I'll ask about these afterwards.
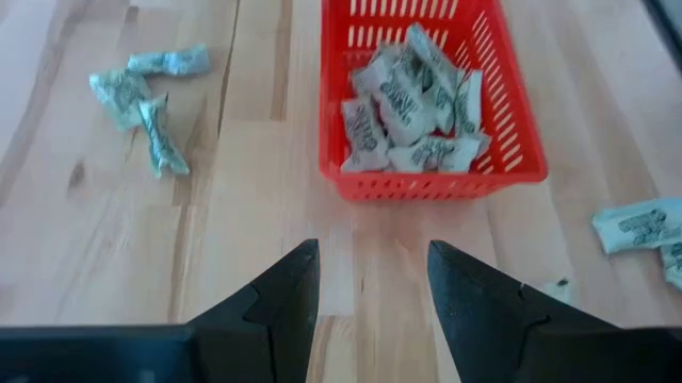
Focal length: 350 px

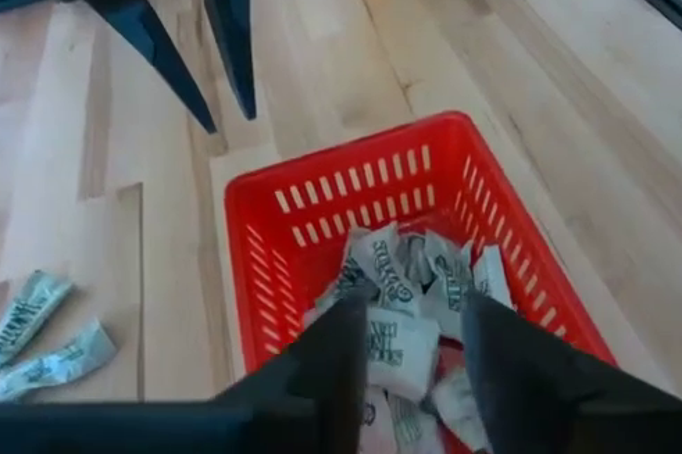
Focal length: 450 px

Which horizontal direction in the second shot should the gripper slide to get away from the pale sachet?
right
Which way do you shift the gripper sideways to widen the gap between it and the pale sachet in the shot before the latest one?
left
